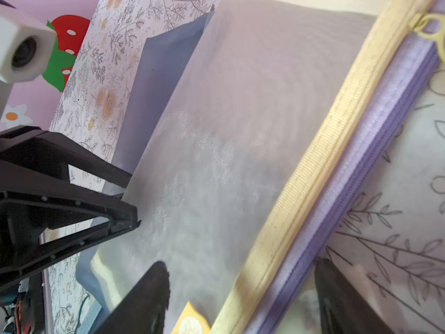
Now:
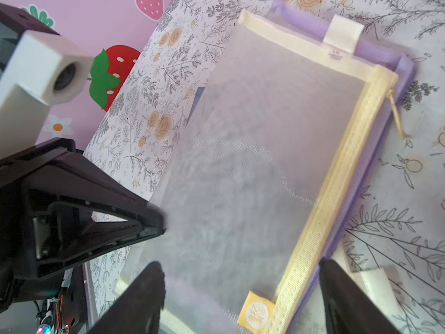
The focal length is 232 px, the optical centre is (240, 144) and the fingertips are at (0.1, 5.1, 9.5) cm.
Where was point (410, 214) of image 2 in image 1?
[385, 200]
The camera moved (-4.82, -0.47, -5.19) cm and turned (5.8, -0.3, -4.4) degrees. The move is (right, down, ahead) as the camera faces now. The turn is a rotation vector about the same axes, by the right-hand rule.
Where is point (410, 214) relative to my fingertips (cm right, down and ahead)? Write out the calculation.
Same point in image 1: (385, 200)
Lens distortion: small
Without the rotation = (385, 200) rotated by (-5.8, 0.3, 4.4) degrees = (386, 237)
Shift in x = 386 - 410 = -24 px
Pixels from centre = 386 - 240 = 146 px
Depth = (focal length × move right - pixels from centre × move ahead) / shift = (232 × (-4.82) - 146 × (-5.19)) / (-24) = (-1118.24 - (-757.74)) / (-24) = -360.5 / (-24) = 15.0 cm
Right of the camera ≈ 11.0 cm
Down from the camera ≈ 4.2 cm
Offset = (right, down, depth) - fingertips = (11.0, 4.2, 15.0) - (0.1, 5.1, 9.5) = (10.9, -0.9, 5.5) cm
Between the fingers? no
